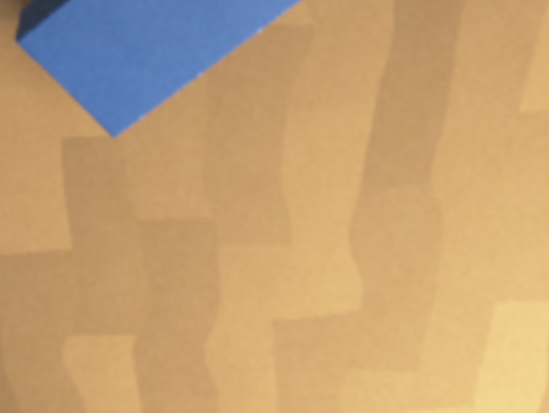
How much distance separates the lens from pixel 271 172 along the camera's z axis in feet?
1.105

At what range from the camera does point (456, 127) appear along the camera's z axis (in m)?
0.335

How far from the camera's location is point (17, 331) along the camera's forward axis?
1.190 ft

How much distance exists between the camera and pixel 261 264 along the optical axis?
35.8 centimetres
